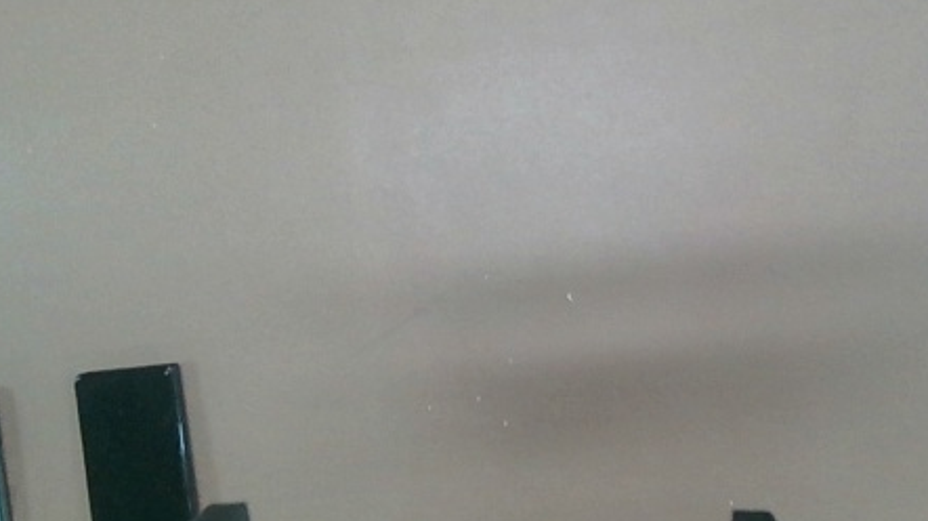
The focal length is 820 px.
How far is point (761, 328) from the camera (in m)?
0.55
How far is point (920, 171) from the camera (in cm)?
54.1
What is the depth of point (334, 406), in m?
0.56
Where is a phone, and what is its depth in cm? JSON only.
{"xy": [131, 408], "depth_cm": 55.8}
